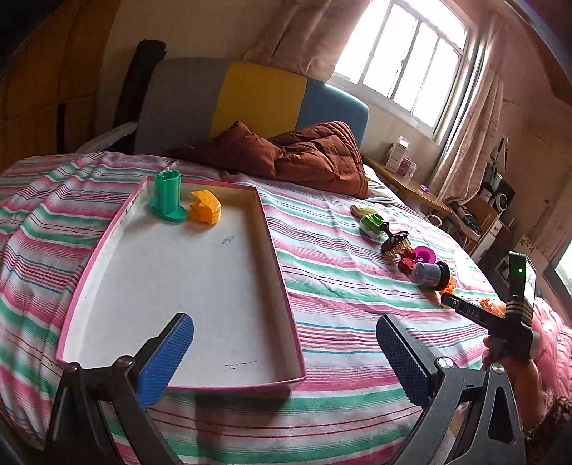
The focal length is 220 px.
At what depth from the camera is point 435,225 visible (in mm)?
1056

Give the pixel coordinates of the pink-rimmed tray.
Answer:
[275,246]

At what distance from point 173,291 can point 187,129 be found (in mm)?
916

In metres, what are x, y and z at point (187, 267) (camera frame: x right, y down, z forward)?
(-0.104, 0.018, 0.220)

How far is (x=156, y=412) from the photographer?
105mm

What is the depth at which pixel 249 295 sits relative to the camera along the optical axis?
0.217 m

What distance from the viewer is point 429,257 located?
38.7 cm

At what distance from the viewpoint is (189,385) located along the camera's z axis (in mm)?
131

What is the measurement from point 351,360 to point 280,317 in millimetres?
84

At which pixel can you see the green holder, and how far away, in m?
[167, 195], 0.251 m

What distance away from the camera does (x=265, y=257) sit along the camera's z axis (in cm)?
25.8

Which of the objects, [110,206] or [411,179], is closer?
[110,206]

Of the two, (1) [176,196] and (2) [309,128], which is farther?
(2) [309,128]

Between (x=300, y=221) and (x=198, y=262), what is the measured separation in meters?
0.201

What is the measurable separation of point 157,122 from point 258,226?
89.8cm

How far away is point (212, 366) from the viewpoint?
0.492 feet

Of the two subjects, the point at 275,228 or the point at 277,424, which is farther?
the point at 275,228

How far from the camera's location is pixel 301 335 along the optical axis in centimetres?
19.9

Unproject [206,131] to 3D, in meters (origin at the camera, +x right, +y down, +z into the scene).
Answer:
(-0.347, -0.533, 0.839)
